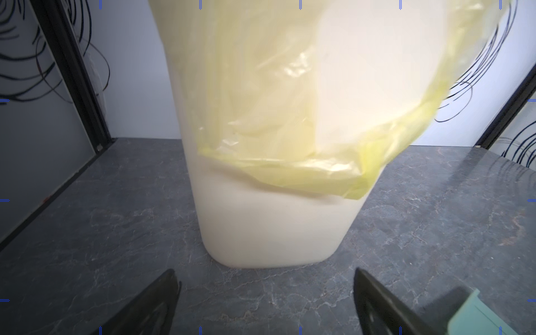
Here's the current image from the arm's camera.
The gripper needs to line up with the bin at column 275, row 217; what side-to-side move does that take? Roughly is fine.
For the bin at column 275, row 217: 1 cm to the right.
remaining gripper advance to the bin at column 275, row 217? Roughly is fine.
Close to 6 cm.
